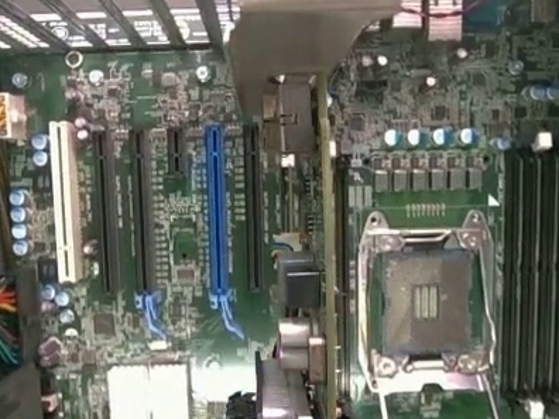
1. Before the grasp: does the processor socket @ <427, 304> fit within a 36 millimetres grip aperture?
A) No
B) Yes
A) No
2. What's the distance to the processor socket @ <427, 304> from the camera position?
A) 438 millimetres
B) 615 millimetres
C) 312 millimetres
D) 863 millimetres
C) 312 millimetres
